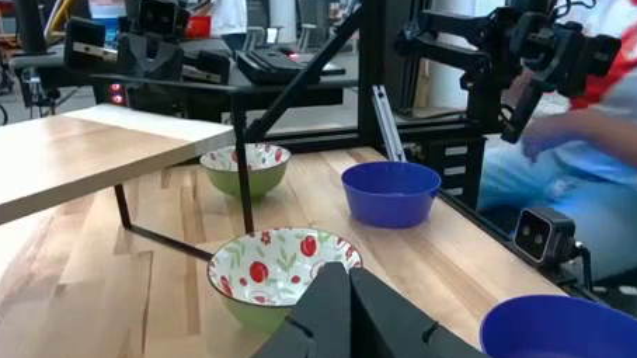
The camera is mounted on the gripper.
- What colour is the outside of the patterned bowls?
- The outside of the patterned bowls is green.
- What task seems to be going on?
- A robot gripper seems to be handling or arranging bowls on a table.
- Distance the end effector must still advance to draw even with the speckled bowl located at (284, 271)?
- About 26.9 cm
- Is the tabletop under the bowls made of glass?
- No, it looks like wood.
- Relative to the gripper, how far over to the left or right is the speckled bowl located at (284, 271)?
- Left: 3.6 cm
